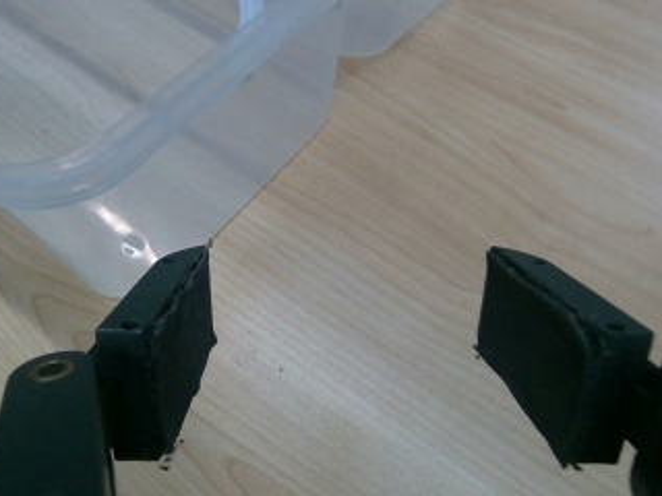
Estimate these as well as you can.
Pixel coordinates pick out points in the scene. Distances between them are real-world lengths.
dist the point at <472, 246> to the point at <555, 137>: 10.1 centimeters.
lens-to-point at <278, 195> distance: 23.9 centimeters.
the point at <478, 102> depth estimate: 28.6 centimeters.
the point at <472, 246> distance to camera: 23.7 centimeters.
the point at <452, 453> observed depth: 19.0 centimeters.
the point at <555, 137>-the point at <183, 449> closer to camera: The point at <183, 449>.
range to the point at <178, 461>: 17.6 centimeters.
